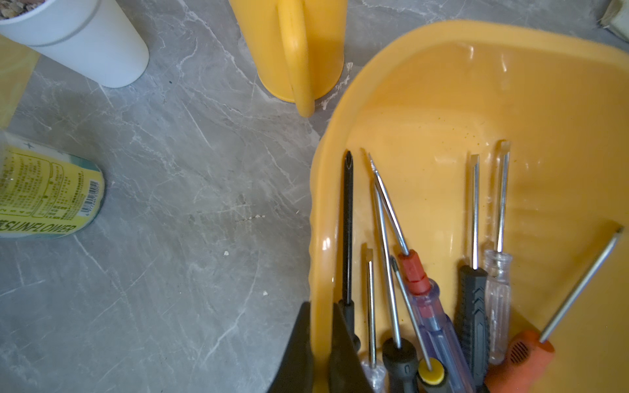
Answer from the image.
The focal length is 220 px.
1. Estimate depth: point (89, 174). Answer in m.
approx. 0.201 m
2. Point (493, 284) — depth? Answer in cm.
approx. 15.5 cm
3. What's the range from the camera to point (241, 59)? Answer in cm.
approx. 23.8 cm
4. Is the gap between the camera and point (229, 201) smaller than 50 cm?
yep
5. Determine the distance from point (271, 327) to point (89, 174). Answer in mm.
approx. 210 mm
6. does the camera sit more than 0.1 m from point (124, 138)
yep
